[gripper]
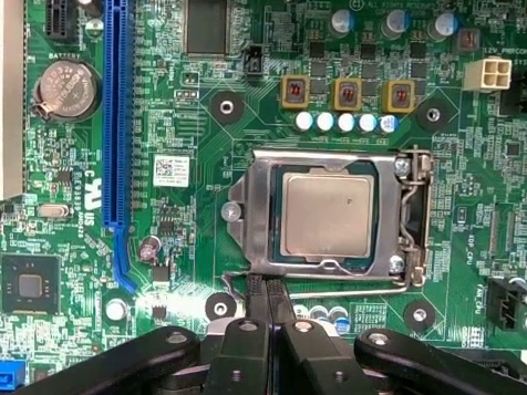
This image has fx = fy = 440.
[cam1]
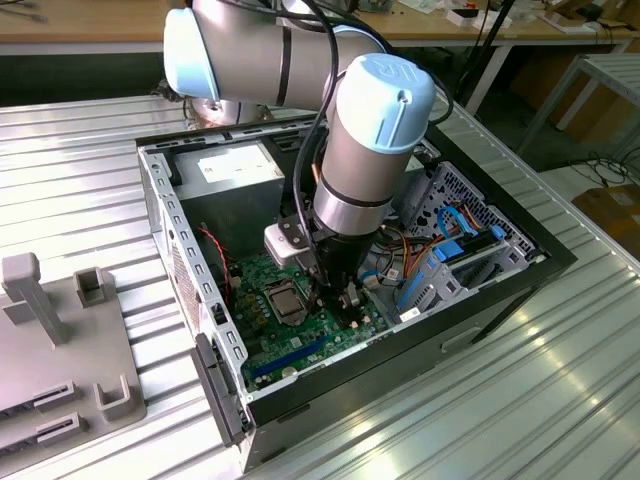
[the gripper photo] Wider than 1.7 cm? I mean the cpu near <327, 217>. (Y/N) Y.
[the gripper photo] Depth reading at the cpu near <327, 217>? 15.7 cm.
